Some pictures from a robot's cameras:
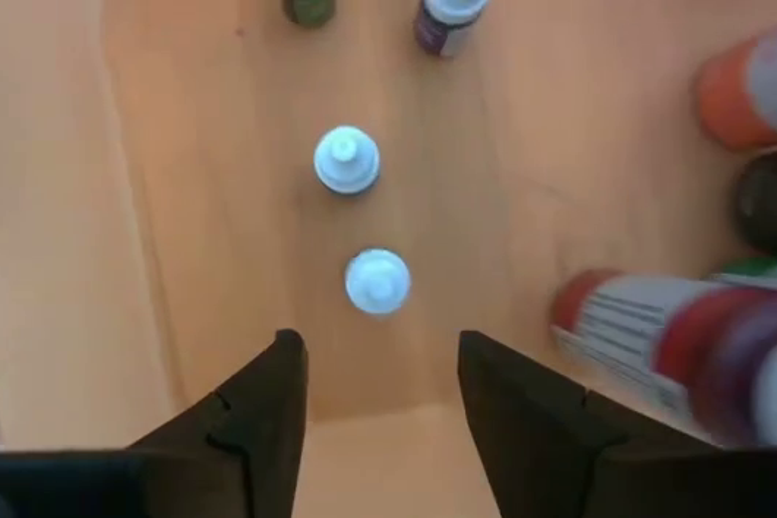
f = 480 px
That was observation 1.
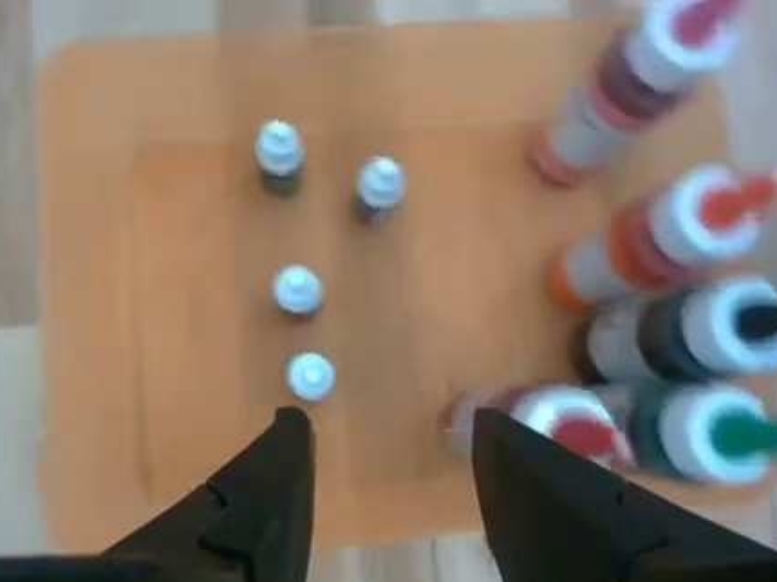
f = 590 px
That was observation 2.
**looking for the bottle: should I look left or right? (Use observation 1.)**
Right

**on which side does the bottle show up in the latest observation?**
Right

